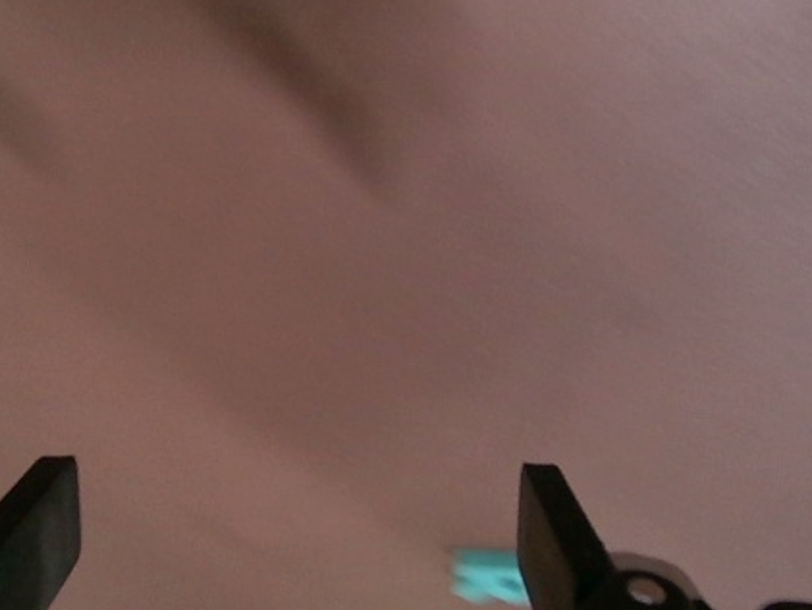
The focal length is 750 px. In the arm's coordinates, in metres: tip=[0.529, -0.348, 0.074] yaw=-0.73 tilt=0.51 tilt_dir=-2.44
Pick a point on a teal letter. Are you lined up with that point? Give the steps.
Teal letter: pixel (490, 576)
Where the gripper would land: (332, 271)
Gap right in the image ≈ 0.063 m
Gap up in the image ≈ -0.162 m
Image right, in the arm's axes = (cos(yaw), sin(yaw)) = (cos(-0.73), sin(-0.73)) = (0.745, -0.667)
Image up, in the arm's axes = (-sin(yaw), cos(yaw)) = (0.667, 0.745)
Move = gap right · image right + gap up · image up = 0.063 · (0.745, -0.667) + (-0.162) · (0.667, 0.745) = (-0.061, -0.163) m
Target = tip + move = (0.529, -0.348) + (-0.061, -0.163) = (0.468, -0.511) m
Distance to move = √((-0.061)² + (-0.163)²) = 0.174 m
Lined up (within 0.02 m)? 0.174 ≥ 0.02, so no
